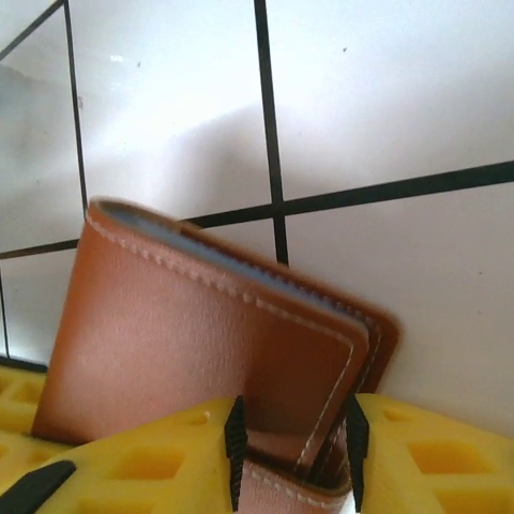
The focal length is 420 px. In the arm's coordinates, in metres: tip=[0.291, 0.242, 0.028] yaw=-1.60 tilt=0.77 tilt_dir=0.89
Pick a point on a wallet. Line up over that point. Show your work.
Wallet: pixel (201, 343)
Going straight down, the gripper lands at: (296, 417)
Gap right in the image ≈ -0.016 m
Gap up in the image ≈ 0.017 m
Image right, in the arm's axes = (cos(yaw), sin(yaw)) = (cos(-1.60), sin(-1.60)) = (-0.029, -1.000)
Image up, in the arm's axes = (-sin(yaw), cos(yaw)) = (1.000, -0.029)
Move = gap right × image right + gap up × image up = -0.016 × (-0.029, -1.000) + 0.017 × (1.000, -0.029) = (0.017, 0.016) m
Target = tip + move = (0.291, 0.242) + (0.017, 0.016) = (0.308, 0.258) m
Distance to move = √(0.017² + 0.016²) = 0.023 m
Lined up before moving (within 0.02 m)? 0.023 ≥ 0.02, so no
